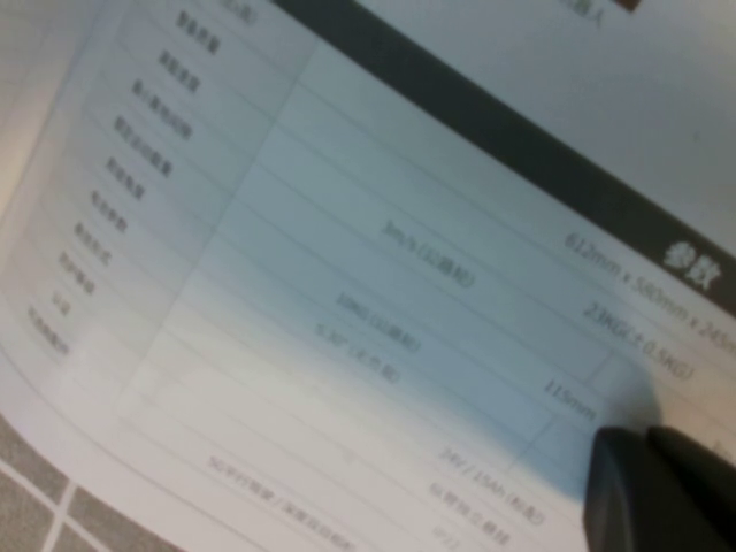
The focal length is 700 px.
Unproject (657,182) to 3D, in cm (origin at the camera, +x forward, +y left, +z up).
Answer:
(11.5, -4.7, 1.8)

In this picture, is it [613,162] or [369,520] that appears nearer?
[613,162]

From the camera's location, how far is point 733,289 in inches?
4.51

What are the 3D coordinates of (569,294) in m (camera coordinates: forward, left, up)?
(0.121, -0.035, -0.001)

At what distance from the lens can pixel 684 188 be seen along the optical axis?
114 mm

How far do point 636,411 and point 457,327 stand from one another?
34 mm

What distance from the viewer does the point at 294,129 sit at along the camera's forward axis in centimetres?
12.8

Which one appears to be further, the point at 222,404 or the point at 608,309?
the point at 222,404

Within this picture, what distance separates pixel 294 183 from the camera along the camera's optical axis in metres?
0.130

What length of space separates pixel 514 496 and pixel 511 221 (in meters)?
0.052

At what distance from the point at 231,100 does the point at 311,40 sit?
0.061ft

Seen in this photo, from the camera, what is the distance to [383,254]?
12.8cm

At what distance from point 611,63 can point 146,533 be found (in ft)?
0.482

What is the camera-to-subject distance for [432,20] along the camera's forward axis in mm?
118

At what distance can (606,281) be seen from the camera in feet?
0.391

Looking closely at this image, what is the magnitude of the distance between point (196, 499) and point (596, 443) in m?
0.087

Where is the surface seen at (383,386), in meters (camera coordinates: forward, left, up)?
(0.134, -0.003, -0.018)

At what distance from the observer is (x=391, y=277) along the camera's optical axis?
128 millimetres

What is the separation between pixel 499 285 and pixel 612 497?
39mm

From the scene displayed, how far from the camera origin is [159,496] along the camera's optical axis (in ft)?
0.513
